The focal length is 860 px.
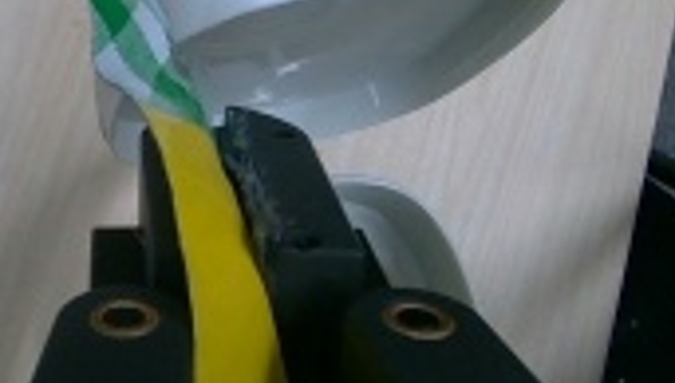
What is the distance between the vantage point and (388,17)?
0.505 ft

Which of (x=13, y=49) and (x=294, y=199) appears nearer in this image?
(x=294, y=199)

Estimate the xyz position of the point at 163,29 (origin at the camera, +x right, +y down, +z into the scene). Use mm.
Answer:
(-20, -18, 95)

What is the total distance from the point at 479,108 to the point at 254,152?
241mm

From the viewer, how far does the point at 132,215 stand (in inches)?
10.90

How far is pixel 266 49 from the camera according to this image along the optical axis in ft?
0.524

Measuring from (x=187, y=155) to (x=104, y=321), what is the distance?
2.8 centimetres

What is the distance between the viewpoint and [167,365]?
6.6 cm

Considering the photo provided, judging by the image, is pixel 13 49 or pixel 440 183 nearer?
pixel 13 49

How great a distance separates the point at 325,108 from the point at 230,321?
0.365 ft

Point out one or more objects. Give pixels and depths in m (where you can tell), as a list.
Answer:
- white bowl (353,17): 0.151 m
- yellow film (223,321)

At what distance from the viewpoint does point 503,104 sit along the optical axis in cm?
33.4

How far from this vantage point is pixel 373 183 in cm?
19.5

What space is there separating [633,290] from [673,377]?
0.135ft

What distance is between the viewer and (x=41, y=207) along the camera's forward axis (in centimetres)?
26.7

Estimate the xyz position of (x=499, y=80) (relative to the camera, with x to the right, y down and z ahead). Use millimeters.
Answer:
(57, -41, 335)

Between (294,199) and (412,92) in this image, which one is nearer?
(294,199)

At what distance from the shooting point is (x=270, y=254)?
8.3cm
